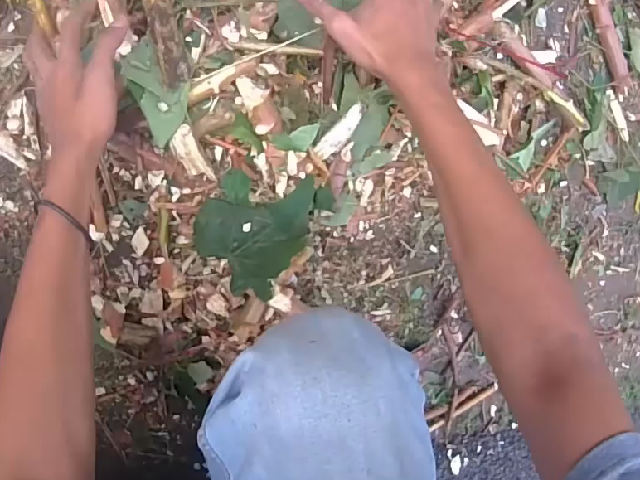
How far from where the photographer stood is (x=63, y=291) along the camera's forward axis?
1.019 ft

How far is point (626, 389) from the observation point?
0.814 meters

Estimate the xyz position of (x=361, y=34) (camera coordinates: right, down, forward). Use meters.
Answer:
(0.036, -0.167, 0.393)

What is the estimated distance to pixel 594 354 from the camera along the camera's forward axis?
0.920 feet

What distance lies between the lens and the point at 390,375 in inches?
11.69

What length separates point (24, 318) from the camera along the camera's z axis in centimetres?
28.5

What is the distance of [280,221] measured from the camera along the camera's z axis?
50.9 centimetres

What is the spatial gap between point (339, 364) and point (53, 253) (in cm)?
20.2

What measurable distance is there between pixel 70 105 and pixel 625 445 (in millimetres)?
447

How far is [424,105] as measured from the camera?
1.238 ft

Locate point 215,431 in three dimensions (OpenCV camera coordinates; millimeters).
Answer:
(-66, 125, 311)

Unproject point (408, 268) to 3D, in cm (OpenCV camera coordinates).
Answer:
(10.7, 3.5, 61.1)

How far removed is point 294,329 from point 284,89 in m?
0.271

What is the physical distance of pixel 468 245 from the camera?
0.348 metres

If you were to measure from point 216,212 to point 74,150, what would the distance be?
16.6 centimetres

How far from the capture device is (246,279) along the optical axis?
1.631 feet
